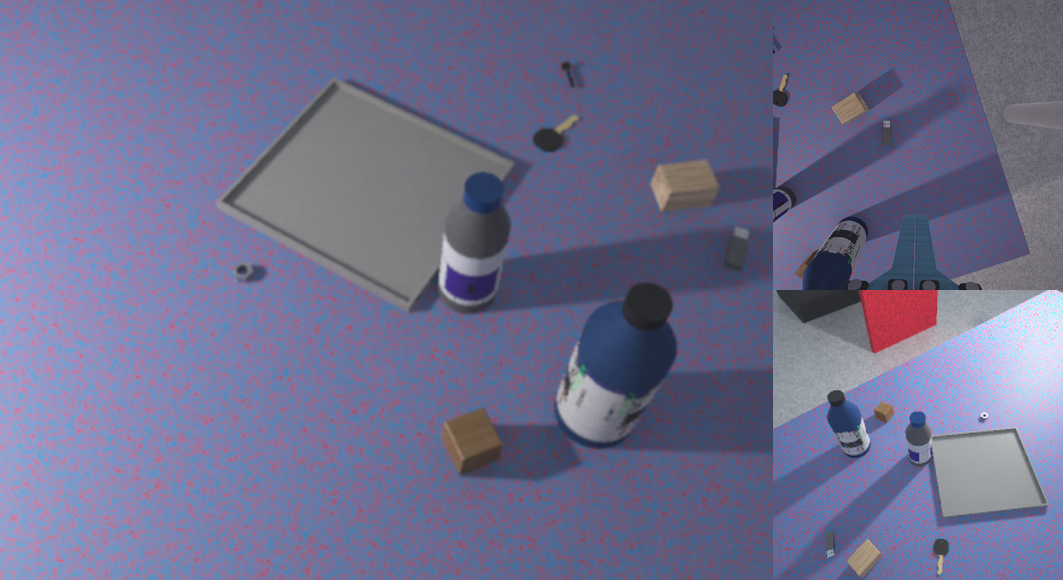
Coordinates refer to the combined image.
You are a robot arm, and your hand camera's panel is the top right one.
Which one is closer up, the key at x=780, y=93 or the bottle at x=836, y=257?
It's the bottle.
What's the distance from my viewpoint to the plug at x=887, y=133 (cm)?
Approximately 36.0 centimeters.
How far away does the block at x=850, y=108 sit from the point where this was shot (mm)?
Approximately 332 millimeters.
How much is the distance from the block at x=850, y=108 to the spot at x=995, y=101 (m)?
That's roughly 0.818 meters.
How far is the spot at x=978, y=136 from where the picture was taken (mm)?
Approximately 369 millimeters.
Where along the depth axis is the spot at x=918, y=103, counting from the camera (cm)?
Somewhere near 35.9 centimeters.
